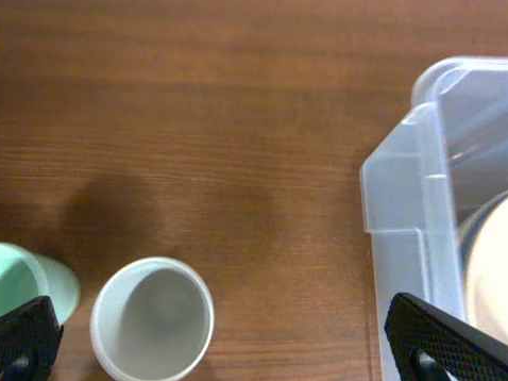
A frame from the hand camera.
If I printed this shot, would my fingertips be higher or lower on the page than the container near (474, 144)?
Lower

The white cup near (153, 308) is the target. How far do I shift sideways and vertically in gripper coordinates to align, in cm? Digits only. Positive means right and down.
(-6.4, +15.1)

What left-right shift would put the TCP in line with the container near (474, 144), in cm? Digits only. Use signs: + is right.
+20.1

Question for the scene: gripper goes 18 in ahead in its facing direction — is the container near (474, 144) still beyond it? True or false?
False

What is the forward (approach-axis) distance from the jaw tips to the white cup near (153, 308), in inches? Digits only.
6.0

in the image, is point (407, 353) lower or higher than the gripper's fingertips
Lower

